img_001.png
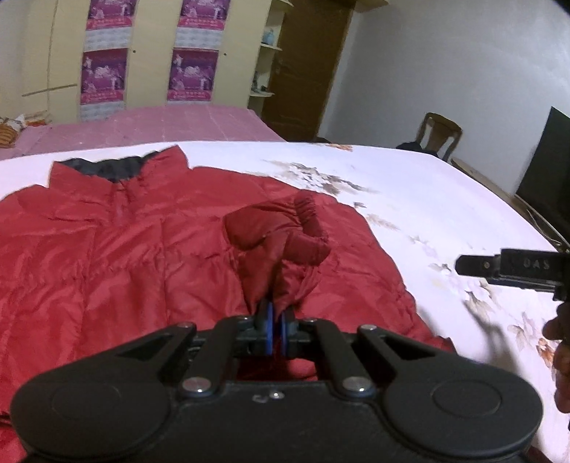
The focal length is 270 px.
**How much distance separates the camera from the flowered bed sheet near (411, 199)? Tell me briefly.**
Maybe 47.8 cm.

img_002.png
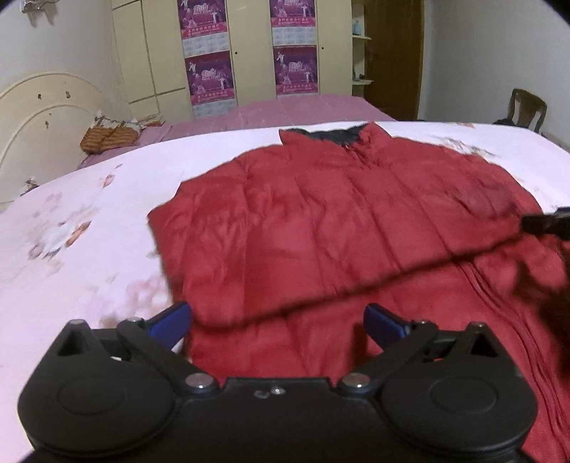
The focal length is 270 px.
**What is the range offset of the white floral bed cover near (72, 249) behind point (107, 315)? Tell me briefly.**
7.2 cm.

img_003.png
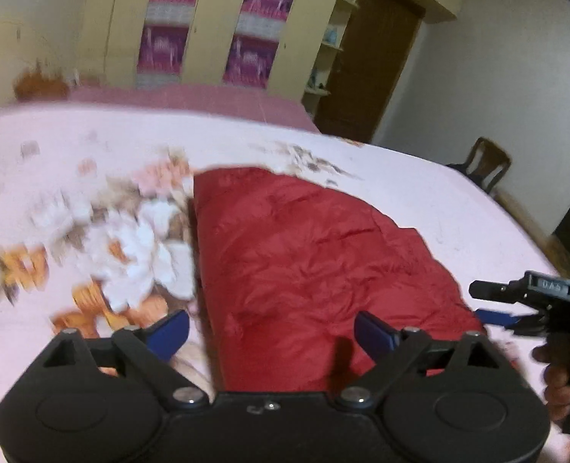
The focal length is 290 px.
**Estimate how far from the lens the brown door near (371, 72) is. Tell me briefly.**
Roughly 251.0 cm from the viewpoint.

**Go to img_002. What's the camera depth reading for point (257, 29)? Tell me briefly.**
Depth: 166.8 cm.

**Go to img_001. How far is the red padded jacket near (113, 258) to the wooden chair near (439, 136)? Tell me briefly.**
Roughly 221.6 cm.

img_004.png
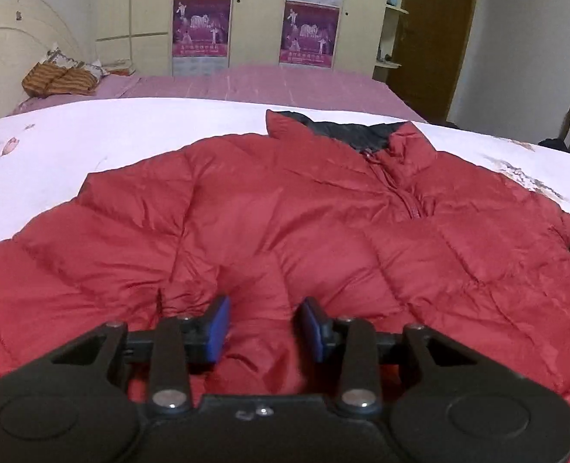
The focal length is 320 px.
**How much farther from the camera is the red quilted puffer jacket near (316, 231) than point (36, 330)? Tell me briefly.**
8.3 cm behind.

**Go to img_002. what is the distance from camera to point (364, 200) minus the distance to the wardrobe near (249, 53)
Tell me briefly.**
Approximately -154.2 cm.

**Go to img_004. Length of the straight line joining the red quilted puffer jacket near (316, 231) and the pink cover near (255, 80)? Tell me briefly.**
approx 148.1 cm

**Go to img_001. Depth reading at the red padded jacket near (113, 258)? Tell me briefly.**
19.0 cm or so.

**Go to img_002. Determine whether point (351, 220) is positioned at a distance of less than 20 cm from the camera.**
no

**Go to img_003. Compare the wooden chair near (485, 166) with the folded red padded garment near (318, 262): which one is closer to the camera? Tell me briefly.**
Looks like the folded red padded garment.

